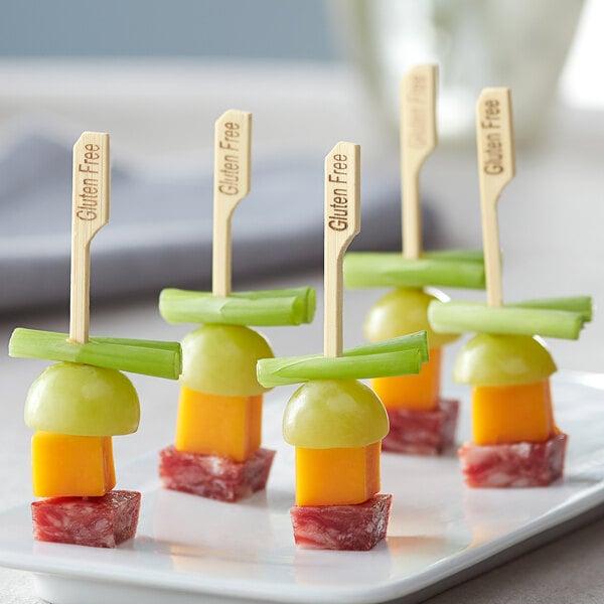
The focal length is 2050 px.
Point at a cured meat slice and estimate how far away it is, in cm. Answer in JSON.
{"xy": [214, 473], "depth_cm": 47.0}
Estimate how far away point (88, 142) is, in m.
0.43
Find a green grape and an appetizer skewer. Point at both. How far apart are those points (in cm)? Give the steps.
Green grape: at (83, 401), depth ≈ 42.6 cm
Appetizer skewer: at (85, 389), depth ≈ 42.7 cm
Gap in the image plane ≈ 0.2 cm
Depth gap = 42.7 - 42.6 = 0.1 cm
Distance = √(gap in the image plane² + depth gap²) = √(0.2² + 0.1²) = 0.2 cm
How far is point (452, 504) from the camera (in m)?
0.47
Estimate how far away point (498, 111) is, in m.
0.47
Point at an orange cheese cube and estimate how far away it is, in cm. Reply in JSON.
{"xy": [218, 424], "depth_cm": 47.6}
